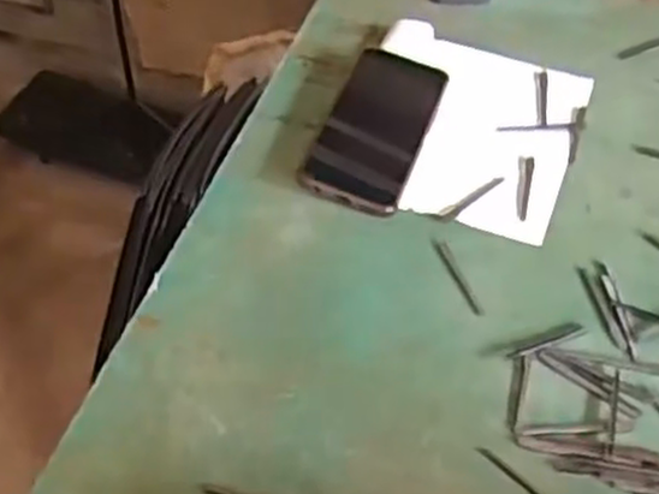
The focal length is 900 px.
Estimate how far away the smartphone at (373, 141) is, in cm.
69.3
